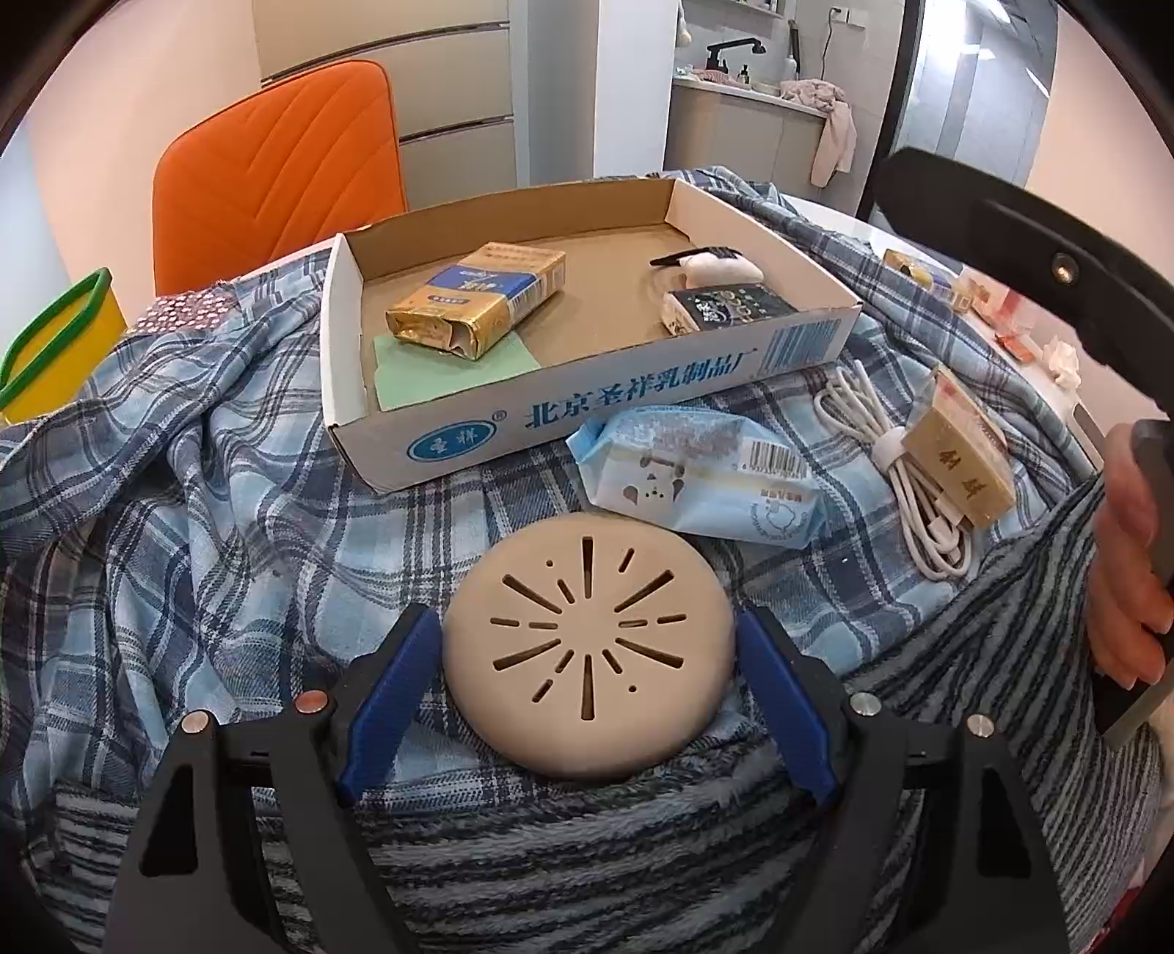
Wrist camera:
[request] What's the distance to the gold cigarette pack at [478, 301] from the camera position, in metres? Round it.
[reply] 0.18 m
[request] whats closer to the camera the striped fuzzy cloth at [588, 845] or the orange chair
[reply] the striped fuzzy cloth
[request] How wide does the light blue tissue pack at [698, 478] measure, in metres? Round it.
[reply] 0.04 m
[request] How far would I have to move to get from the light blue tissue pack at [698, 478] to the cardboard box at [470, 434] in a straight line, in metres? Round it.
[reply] 0.08 m
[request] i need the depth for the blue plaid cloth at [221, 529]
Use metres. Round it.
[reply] 0.13 m
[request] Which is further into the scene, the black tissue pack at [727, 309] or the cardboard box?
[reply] the black tissue pack
